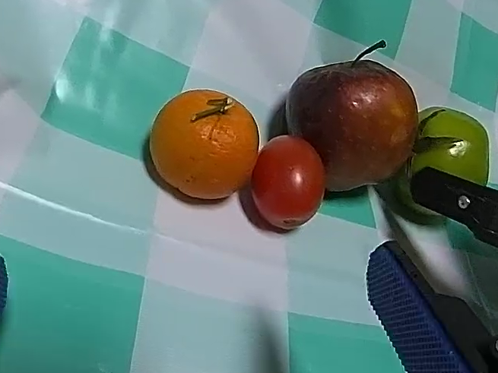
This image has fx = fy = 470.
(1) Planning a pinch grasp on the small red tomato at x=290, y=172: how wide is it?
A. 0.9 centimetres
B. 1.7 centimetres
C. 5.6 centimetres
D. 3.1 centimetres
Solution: D.
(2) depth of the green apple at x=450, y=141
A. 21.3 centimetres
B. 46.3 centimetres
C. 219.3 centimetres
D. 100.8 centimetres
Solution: A.
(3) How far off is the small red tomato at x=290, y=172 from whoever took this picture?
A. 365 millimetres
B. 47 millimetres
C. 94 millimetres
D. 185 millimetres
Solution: D.
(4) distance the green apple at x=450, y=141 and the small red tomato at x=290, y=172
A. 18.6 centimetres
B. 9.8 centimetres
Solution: B.
